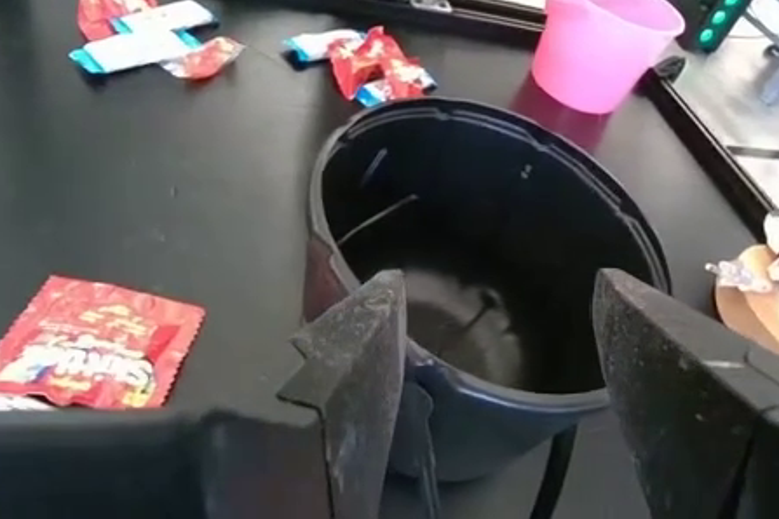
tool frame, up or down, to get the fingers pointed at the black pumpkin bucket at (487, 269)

Down

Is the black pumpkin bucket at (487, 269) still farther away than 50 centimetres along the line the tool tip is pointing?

No

